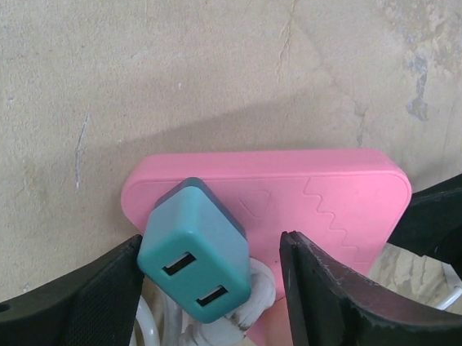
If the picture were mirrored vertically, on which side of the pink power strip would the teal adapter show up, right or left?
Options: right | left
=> left
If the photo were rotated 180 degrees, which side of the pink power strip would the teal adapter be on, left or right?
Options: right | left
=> right
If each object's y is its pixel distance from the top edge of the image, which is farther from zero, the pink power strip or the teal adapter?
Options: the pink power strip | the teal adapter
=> the teal adapter
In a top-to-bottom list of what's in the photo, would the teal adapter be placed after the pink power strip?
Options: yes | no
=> yes
